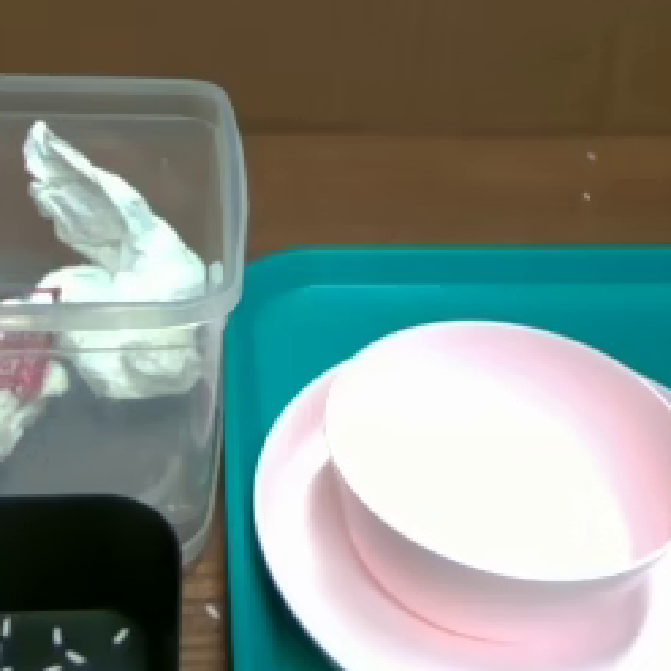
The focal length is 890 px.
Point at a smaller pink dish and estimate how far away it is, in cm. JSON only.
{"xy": [517, 463], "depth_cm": 32.0}
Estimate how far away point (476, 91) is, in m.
0.626
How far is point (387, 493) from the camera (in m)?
0.308
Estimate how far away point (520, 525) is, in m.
0.309
